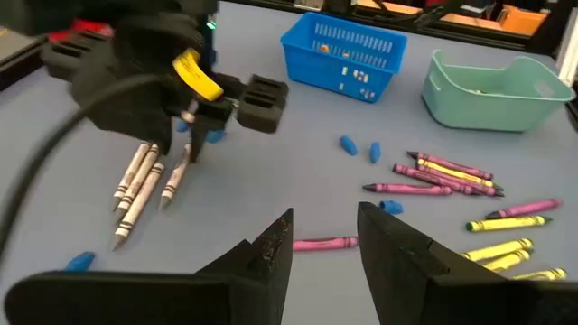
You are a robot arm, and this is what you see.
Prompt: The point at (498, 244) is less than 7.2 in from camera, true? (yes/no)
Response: No

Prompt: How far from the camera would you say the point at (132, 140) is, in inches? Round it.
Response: It's roughly 12 in from the lens.

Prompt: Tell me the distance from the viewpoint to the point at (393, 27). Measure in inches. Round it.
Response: Estimated at 21 in.

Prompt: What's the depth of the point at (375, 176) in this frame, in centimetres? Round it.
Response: Looks like 30 cm.

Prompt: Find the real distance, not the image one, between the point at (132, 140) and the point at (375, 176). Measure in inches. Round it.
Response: Straight line: 10 in.

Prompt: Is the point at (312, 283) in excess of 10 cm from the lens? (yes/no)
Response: Yes

